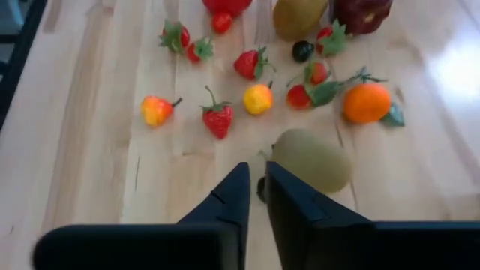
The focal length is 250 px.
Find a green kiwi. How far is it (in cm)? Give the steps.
Pixel: (311, 159)
Edges: (280, 137), (348, 181)
Size in the image = sqrt((348 - 280)**2 + (181 - 137)**2) = 81 px
Physical size ~ 6.9 cm
Depth = focal length * physical size / size in the image = 250 * 6.9 / 81 = 21.3 cm
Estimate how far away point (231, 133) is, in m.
0.260
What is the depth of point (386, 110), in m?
0.237
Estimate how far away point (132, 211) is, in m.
0.227
